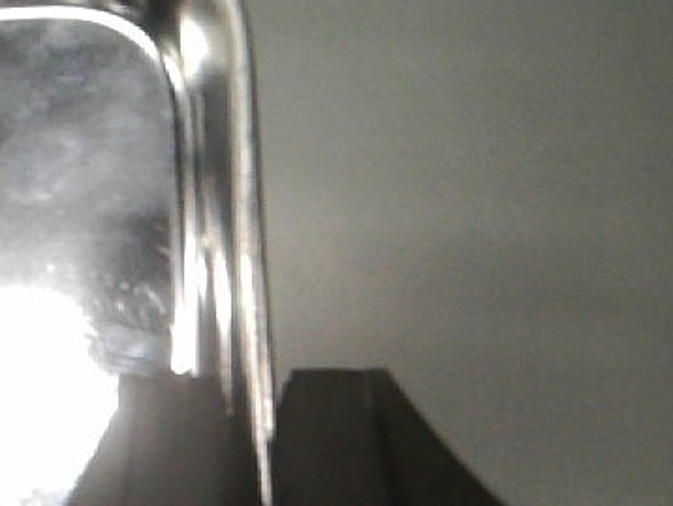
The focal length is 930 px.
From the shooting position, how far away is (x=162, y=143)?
15.8 cm

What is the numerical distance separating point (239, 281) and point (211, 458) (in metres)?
0.04

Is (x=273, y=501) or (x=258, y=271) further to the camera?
(x=258, y=271)

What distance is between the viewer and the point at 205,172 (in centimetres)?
15.7

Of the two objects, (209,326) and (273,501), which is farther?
(209,326)

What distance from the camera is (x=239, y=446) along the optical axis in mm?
104

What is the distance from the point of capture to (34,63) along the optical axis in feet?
0.52

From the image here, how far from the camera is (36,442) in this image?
145 mm

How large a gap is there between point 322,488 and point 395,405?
0.02 meters

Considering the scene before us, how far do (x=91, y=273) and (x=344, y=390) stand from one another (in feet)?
0.20

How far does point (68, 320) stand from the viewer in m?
0.15

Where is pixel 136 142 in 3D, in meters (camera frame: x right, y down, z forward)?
(-0.034, -0.019, 0.157)

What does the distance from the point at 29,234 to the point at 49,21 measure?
39mm

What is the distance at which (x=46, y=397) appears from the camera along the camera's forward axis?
0.15 meters

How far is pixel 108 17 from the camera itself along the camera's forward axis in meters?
0.16

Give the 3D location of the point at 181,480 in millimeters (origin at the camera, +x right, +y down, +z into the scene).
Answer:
(-15, 22, 91)

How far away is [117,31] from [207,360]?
0.197 feet

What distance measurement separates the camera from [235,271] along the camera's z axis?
138 mm

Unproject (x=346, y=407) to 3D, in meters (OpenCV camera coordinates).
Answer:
(0.001, 0.017, 0.103)

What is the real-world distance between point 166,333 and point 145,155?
0.03 m
